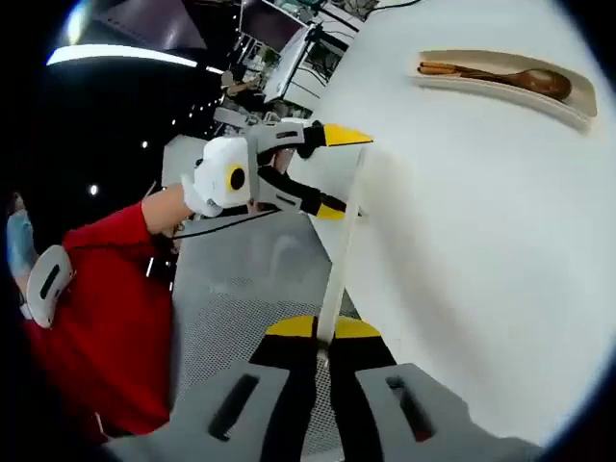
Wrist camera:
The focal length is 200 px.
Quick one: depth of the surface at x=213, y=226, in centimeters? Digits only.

37.0

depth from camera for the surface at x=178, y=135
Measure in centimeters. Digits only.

351.0

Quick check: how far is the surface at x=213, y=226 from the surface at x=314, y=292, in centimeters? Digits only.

23.7

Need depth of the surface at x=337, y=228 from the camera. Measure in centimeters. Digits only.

32.2

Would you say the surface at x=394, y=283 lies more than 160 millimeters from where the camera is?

yes

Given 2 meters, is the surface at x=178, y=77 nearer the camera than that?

no

